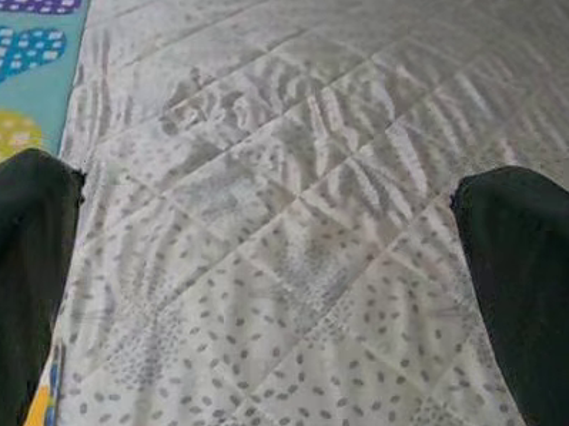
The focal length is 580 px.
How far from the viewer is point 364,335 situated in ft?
1.61

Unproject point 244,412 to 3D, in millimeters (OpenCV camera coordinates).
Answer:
(-29, 141, 428)

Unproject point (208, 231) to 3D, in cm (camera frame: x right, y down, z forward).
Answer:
(-6.9, 1.7, 53.1)

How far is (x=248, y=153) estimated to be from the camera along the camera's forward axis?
2.010ft

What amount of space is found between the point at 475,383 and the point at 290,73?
1.368 ft

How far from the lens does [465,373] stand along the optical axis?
1.600 feet

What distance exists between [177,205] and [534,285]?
0.48 m

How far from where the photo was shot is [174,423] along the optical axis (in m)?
0.41

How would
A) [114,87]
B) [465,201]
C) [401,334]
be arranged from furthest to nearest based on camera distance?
[114,87] > [401,334] > [465,201]

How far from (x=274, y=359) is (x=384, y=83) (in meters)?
0.42

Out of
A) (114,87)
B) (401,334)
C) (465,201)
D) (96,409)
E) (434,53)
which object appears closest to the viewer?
(465,201)

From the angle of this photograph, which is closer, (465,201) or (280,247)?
(465,201)

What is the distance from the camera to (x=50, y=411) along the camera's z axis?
15.34 inches

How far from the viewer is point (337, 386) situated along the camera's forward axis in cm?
45.6

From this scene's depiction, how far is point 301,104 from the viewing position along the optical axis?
2.257 ft

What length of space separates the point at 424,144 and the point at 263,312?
1.001 ft

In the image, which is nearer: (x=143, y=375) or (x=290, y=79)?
(x=143, y=375)

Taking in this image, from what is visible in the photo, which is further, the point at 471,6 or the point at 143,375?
the point at 471,6

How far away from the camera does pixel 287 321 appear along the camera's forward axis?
1.593 feet

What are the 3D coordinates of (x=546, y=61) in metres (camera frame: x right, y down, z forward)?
(0.380, -0.221, 0.873)

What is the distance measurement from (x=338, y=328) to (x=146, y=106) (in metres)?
0.32

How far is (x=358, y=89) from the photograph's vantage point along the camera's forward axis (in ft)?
2.39

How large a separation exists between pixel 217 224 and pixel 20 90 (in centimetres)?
27.8
